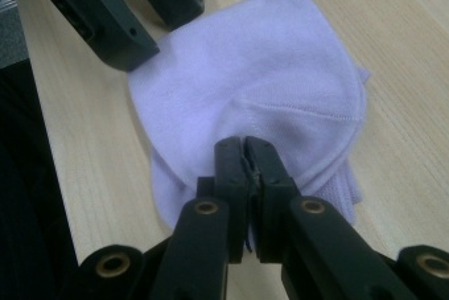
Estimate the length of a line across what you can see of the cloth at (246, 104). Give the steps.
Physical span ≈ 7.6 cm
Edge pixels: (134, 108), (365, 101)
Span in the image = √((365 - 134)² + (108 - 101)²) = 231 px
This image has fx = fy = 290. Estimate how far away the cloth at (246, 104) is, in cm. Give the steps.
Depth = focal length × physical span / span in the image = 290 × 7.6 / 231 = 9.5 cm
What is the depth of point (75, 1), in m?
0.099
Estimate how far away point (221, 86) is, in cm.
10.0
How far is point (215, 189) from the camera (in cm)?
7.0
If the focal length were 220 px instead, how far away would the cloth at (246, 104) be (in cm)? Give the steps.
Depth = focal length × physical span / span in the image = 220 × 7.6 / 231 = 7.2 cm
